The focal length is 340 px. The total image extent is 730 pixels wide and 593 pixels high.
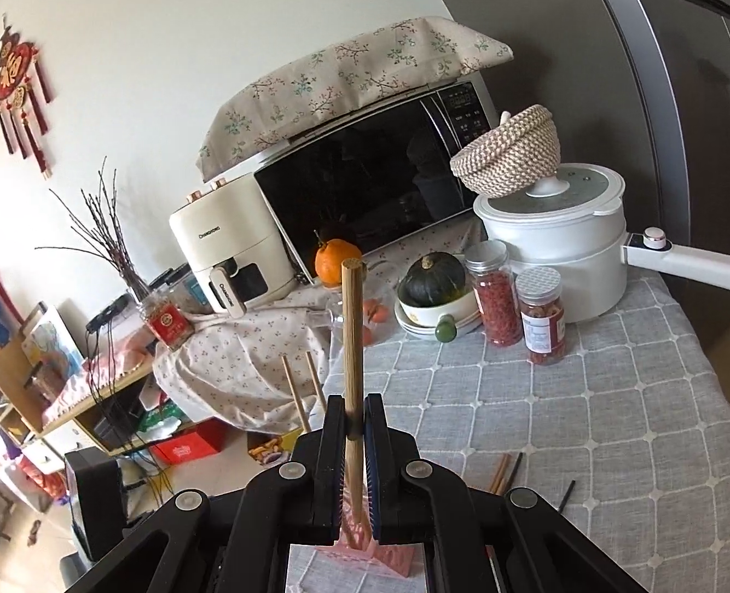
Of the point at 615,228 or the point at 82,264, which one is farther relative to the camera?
the point at 82,264

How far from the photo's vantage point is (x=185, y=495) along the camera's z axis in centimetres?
6.1

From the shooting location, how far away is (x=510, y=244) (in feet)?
1.34

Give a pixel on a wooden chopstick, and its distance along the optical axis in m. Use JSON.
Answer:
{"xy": [353, 344], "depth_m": 0.109}

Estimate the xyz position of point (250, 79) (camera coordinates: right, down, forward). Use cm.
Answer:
(-30.2, -59.2, 73.6)

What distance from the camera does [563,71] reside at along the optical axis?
451 mm

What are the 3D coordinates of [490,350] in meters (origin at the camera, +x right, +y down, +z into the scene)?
(0.184, 0.078, 0.466)

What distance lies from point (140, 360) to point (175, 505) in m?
0.98

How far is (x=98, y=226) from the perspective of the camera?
76.0 cm

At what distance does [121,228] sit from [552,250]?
1.13 metres

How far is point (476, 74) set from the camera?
64.6cm

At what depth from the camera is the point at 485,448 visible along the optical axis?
338 mm

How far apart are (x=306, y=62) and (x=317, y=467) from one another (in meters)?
0.60

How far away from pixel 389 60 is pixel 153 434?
3.726 ft

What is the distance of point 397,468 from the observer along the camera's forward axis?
7.8 centimetres

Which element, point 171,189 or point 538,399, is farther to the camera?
point 171,189

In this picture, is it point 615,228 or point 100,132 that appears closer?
point 615,228

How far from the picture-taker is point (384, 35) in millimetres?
455
